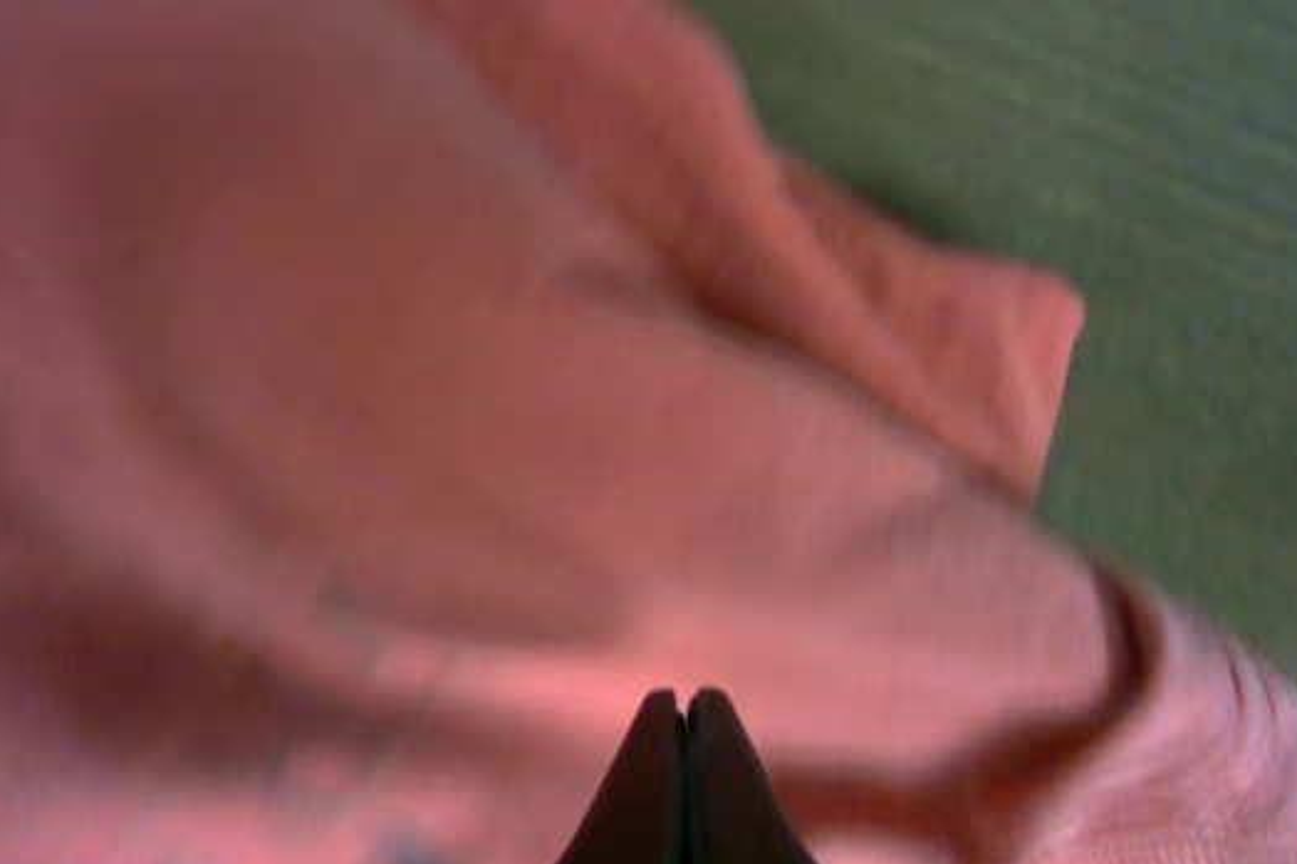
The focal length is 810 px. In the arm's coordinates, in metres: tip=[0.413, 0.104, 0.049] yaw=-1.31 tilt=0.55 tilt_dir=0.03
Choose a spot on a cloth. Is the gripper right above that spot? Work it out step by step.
Cloth: at (459, 417)
Where the gripper would land: (645, 645)
Error right in the picture ≈ -0.035 m
Error up in the picture ≈ 0.043 m
Picture right, in the arm's axes = (cos(yaw), sin(yaw)) = (cos(-1.31), sin(-1.31)) = (0.258, -0.966)
Picture up, in the arm's axes = (-sin(yaw), cos(yaw)) = (0.966, 0.258)
Move = error right × picture right + error up × picture up = -0.035 × (0.258, -0.966) + 0.043 × (0.966, 0.258) = (0.033, 0.045) m
New position = tip + move = (0.413, 0.104) + (0.033, 0.045) = (0.446, 0.149) m
Distance to move = √(0.033² + 0.045²) = 0.056 m
Lined up (within 0.02 m)? 0.056 ≥ 0.02, so no
